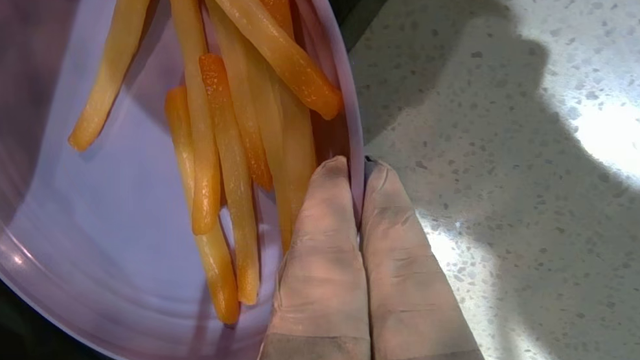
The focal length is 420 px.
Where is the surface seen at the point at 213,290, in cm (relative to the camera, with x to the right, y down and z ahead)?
(-4.3, 4.5, 16.6)

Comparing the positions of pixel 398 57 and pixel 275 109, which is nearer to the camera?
pixel 275 109

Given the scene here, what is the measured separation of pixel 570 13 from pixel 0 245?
0.845 ft

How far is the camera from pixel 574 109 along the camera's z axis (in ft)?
0.531

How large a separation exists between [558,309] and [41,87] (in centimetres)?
25.6

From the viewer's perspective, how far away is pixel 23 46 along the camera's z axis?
0.177 metres

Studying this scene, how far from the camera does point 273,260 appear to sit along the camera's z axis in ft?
0.519

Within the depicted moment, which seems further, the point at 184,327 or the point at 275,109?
the point at 184,327

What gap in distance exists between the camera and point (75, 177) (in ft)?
0.635

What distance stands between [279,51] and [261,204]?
2.28 inches

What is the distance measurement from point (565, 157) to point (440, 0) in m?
0.080

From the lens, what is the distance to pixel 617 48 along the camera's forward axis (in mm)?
151

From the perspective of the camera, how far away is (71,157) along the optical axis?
0.192 metres

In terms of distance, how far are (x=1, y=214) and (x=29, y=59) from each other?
7.3cm

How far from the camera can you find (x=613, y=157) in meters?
0.163

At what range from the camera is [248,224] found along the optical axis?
153mm

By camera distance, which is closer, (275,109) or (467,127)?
(275,109)

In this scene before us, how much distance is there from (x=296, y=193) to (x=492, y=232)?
0.105 m

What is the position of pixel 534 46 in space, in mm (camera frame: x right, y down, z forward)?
(81, -51, 159)

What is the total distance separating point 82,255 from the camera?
196mm

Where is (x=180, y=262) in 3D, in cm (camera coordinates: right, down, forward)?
(-6.4, 3.8, 18.8)
